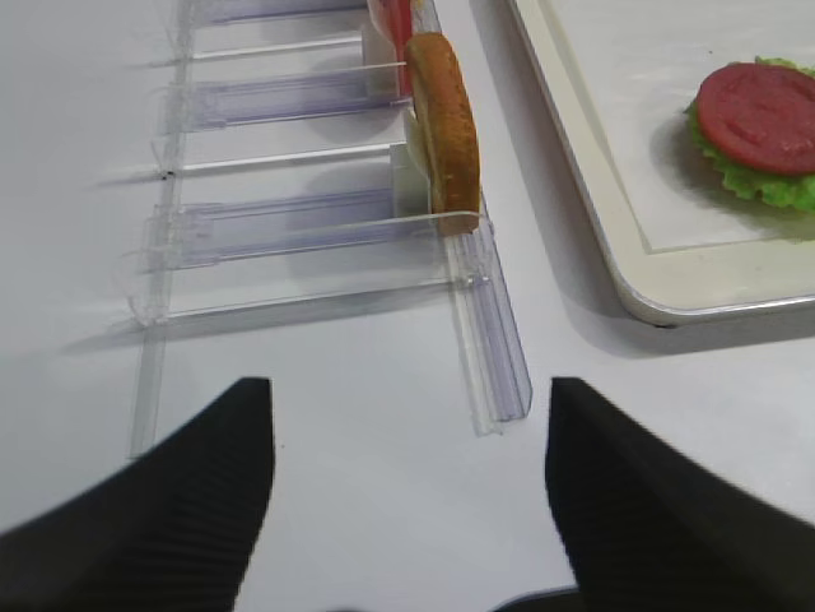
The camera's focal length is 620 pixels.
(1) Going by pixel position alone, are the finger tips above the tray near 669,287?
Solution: No.
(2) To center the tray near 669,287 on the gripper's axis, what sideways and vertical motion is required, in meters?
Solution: The alignment correction needed for the tray near 669,287 in the end effector's frame is 0.136 m right and 0.053 m down.
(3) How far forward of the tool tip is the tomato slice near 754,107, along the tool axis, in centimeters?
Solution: 26.0 cm from the fingertips.
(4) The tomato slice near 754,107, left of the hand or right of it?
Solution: Going by the photo, right.
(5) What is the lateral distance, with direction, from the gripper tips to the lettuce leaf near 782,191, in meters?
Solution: 0.200 m right to line up with the lettuce leaf near 782,191.
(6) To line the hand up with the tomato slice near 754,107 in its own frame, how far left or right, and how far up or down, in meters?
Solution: Aligning the claw with the tomato slice near 754,107 in gripper coordinates takes 0.196 m right and 0.029 m up.
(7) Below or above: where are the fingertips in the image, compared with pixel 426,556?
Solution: The fingertips appear above pixel 426,556 in the image.
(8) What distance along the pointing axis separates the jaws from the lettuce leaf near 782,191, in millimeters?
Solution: Still 224 mm.
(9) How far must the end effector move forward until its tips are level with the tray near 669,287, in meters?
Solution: Roughly 0.197 m.
